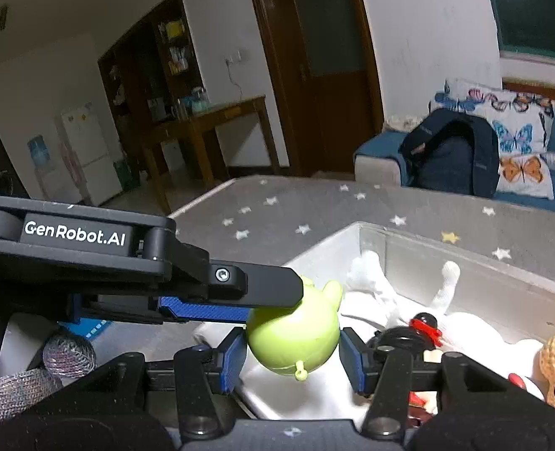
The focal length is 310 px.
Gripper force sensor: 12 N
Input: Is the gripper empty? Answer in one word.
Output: No
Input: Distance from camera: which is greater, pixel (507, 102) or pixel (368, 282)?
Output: pixel (507, 102)
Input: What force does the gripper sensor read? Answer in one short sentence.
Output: The gripper force sensor reads 12 N.
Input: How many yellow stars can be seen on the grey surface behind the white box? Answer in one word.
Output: One
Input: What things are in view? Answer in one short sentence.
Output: There is a black gripper, a round green toy, a white box of soft toys, a dark backpack, a butterfly cushion, a wooden table, shelves and a door.
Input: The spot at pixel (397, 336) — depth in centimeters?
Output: 19
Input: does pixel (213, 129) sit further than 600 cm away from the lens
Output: No.
